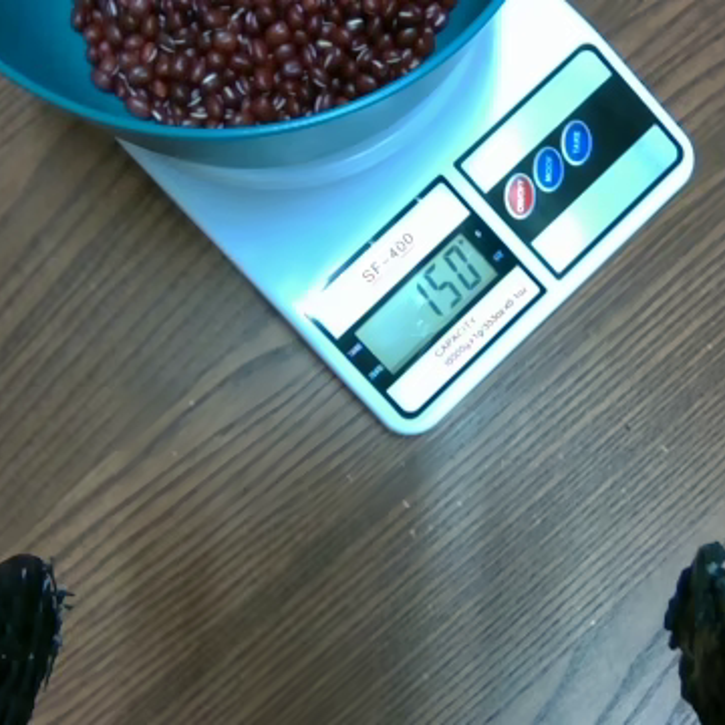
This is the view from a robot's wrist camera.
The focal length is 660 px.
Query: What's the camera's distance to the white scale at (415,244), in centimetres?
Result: 22.8
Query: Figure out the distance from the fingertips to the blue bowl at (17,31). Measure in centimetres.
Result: 18.1
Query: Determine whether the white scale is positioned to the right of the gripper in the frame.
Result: yes
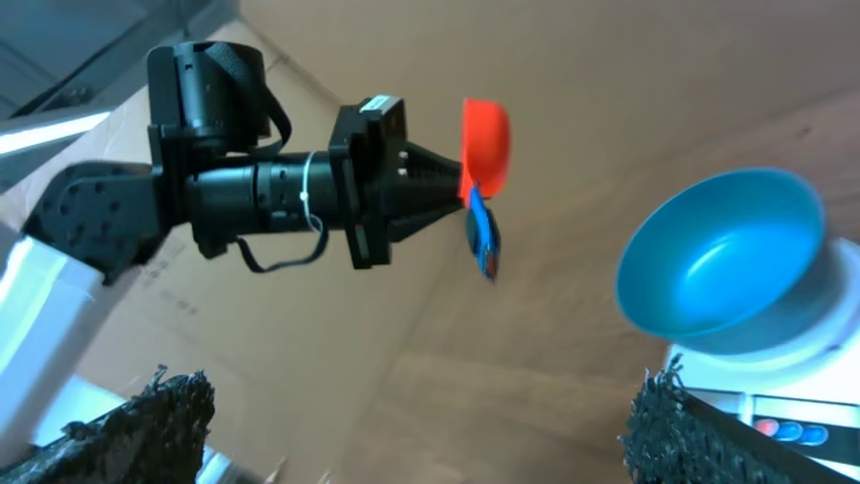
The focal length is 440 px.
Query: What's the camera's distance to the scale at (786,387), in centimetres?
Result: 31.8
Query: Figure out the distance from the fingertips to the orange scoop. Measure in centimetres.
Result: 16.0
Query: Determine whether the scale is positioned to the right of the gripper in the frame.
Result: yes
